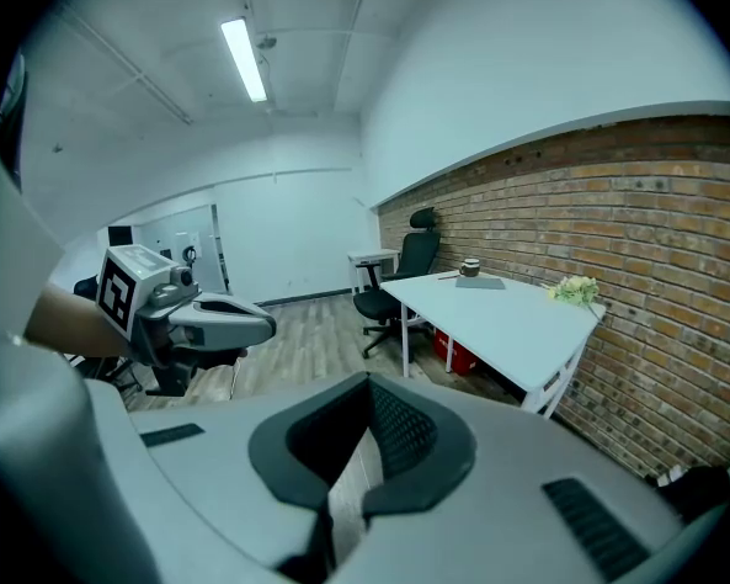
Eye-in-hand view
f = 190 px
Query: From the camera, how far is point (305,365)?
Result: 1529 mm, roughly.
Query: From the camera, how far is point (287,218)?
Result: 2756 mm, roughly.
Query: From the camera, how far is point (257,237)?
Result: 2732 mm, roughly.
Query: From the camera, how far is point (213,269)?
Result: 3296 mm, roughly.
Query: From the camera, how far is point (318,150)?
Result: 2523 mm, roughly.
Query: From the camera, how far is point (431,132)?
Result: 1066 mm, roughly.
